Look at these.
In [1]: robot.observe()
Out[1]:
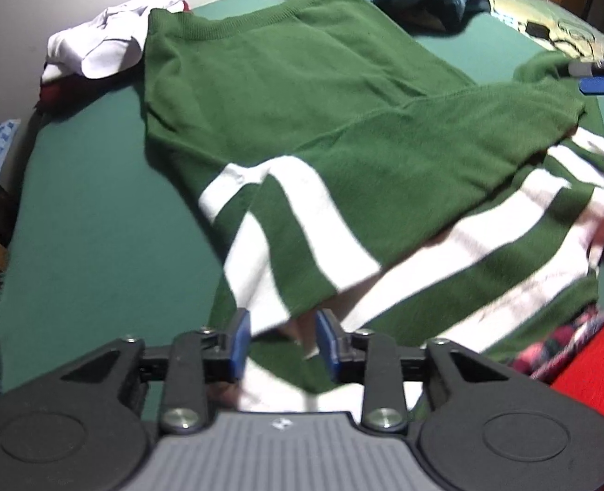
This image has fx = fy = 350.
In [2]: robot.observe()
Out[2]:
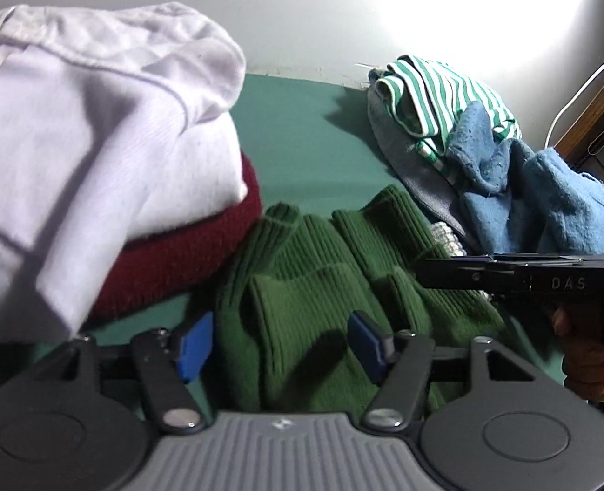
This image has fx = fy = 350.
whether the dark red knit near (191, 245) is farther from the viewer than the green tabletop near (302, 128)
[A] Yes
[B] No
[B]
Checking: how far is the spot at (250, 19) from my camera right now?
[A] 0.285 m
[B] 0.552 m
[A]
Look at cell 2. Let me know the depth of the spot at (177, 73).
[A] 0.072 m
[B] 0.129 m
[B]
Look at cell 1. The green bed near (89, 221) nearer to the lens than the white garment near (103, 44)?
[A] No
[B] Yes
[B]
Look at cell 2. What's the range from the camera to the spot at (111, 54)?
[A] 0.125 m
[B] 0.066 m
[A]
